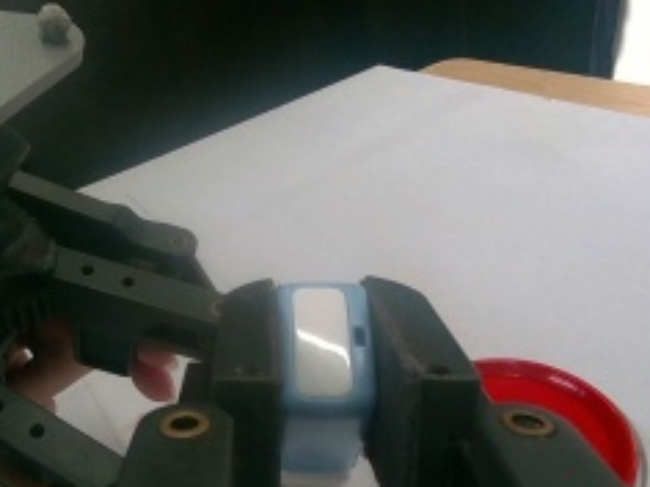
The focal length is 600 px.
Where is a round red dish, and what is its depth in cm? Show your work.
Pixel: (521, 381)
Endpoints: (489, 358), (639, 455)
Size in pixels = √((639 - 489)² + (455 - 358)²) = 179 px
Real size ≈ 5.9 cm
Distance = focal length × real size / size in pixels = 600 × 5.9 / 179 = 19.8 cm
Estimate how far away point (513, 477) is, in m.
0.062
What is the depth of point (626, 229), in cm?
30.0
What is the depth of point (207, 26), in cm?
108.6
